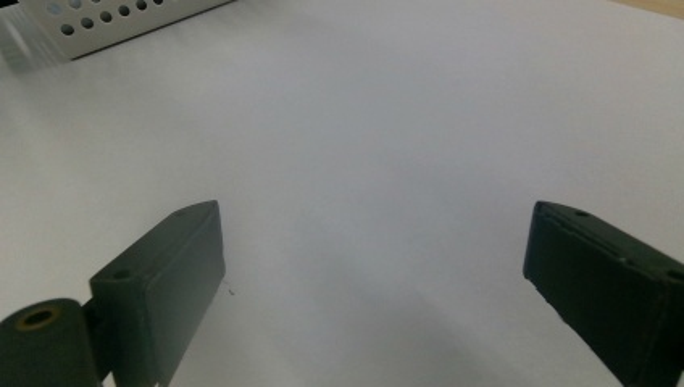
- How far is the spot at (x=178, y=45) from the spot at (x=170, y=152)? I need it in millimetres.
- 136 mm.
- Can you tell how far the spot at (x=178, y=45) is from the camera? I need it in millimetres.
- 295 mm.
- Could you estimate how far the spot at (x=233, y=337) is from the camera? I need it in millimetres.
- 138 mm.
